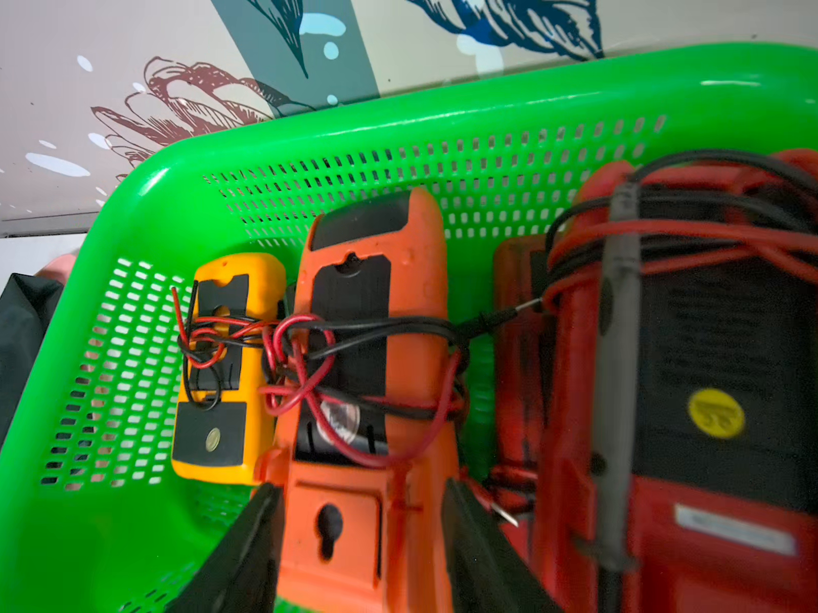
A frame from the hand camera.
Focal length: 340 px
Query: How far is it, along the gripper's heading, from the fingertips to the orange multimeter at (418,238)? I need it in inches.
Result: The orange multimeter at (418,238) is 3.5 inches ahead.
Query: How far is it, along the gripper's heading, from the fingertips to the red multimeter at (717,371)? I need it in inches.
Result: The red multimeter at (717,371) is 0.8 inches ahead.
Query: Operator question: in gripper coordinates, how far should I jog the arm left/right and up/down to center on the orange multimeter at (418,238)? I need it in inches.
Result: It's 1.0 inches right and 1.7 inches up in the gripper's frame.
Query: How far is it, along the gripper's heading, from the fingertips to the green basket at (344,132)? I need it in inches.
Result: The green basket at (344,132) is 5.1 inches ahead.
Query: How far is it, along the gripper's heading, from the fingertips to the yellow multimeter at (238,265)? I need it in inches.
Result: The yellow multimeter at (238,265) is 6.2 inches ahead.
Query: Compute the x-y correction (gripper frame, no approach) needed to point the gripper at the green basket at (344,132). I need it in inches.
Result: To line the gripper up with the green basket at (344,132) in its own frame, it should move 0.4 inches left and 3.2 inches up.
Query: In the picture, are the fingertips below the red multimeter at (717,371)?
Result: Yes.
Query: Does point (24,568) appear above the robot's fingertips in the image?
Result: No.
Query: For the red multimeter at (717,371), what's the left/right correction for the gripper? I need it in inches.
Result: It comes to 4.1 inches right.
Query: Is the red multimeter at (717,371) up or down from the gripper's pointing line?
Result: In the gripper frame, pointing straight at the red multimeter at (717,371) requires the gripper to move up.
